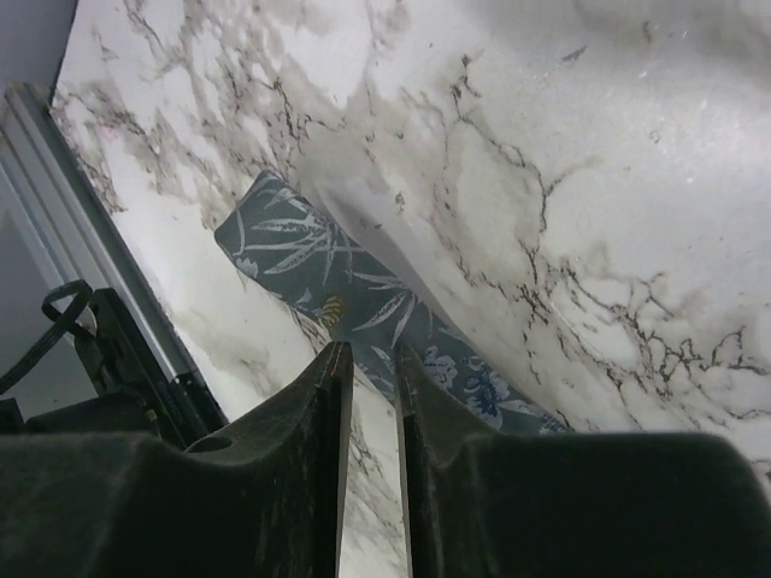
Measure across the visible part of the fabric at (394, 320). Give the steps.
Actual size: about 3.3 cm
Edge pixels: (358, 364), (416, 296)
Size in the image = sqrt((416 - 358)^2 + (364 - 296)^2) = 89 px
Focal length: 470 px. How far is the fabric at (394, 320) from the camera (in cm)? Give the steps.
Distance = focal length * actual size / size in the image = 470 * 3.3 / 89 = 17.4 cm
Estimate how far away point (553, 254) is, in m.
0.153
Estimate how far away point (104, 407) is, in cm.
27.7
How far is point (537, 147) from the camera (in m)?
0.151
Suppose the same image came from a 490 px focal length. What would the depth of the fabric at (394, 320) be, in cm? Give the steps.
Distance = focal length * actual size / size in the image = 490 * 3.3 / 89 = 18.2 cm
